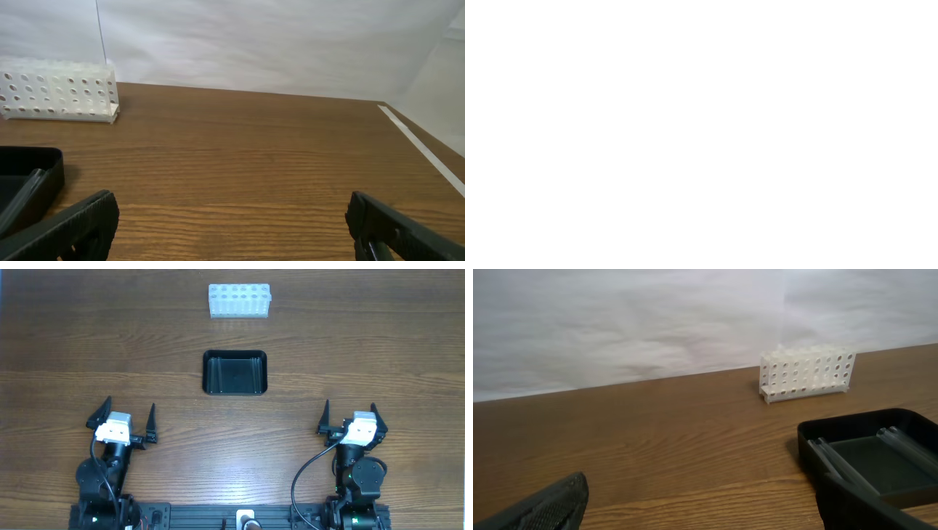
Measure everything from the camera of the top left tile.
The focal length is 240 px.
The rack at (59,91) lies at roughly 0.397 m from the camera.
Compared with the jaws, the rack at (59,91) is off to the left.
